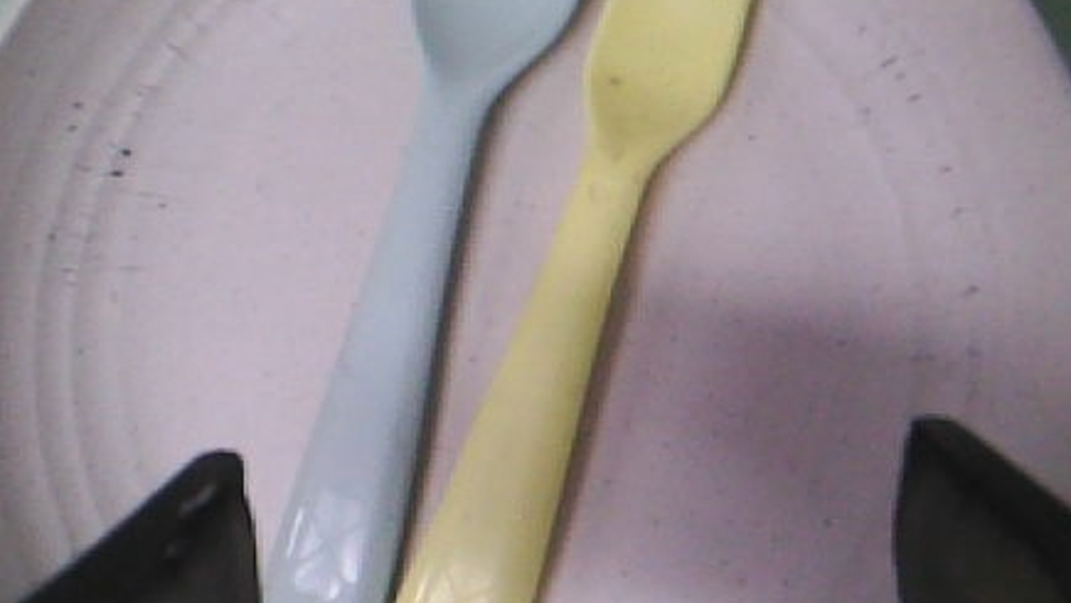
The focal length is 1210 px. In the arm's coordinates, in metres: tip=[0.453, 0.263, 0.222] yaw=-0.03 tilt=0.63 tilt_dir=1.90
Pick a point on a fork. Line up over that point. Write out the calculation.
Fork: pixel (673, 28)
Where the gripper would land: (729, 505)
Gap right in the image ≈ -0.004 m
Gap up in the image ≈ 0.082 m
Image right, in the arm's axes = (cos(yaw), sin(yaw)) = (cos(-0.03), sin(-0.03)) = (1.000, -0.030)
Image up, in the arm's axes = (-sin(yaw), cos(yaw)) = (0.030, 1.000)
Move = gap right * image right + gap up * image up = -0.004 * (1.000, -0.030) + 0.082 * (0.030, 1.000) = (-0.002, 0.082) m
Target = tip + move = (0.453, 0.263) + (-0.002, 0.082) = (0.451, 0.345) m
Distance to move = sqrt((-0.002)^2 + 0.082^2) = 0.082 m
Lined up before moving (within 0.02 m)? 0.082 >= 0.02, so no
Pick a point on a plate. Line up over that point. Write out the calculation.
Plate: pixel (880, 247)
Where the gripper would land: (729, 505)
Gap right in the image ≈ 0.027 m
Gap up in the image ≈ 0.043 m
Image right, in the arm's axes = (cos(yaw), sin(yaw)) = (cos(-0.03), sin(-0.03)) = (1.000, -0.030)
Image up, in the arm's axes = (-sin(yaw), cos(yaw)) = (0.030, 1.000)
Move = gap right * image right + gap up * image up = 0.027 * (1.000, -0.030) + 0.043 * (0.030, 1.000) = (0.028, 0.042) m
Target = tip + move = (0.453, 0.263) + (0.028, 0.042) = (0.481, 0.305) m
Distance to move = sqrt(0.028^2 + 0.042^2) = 0.050 m
Lined up before moving (within 0.02 m)? 0.050 >= 0.02, so no
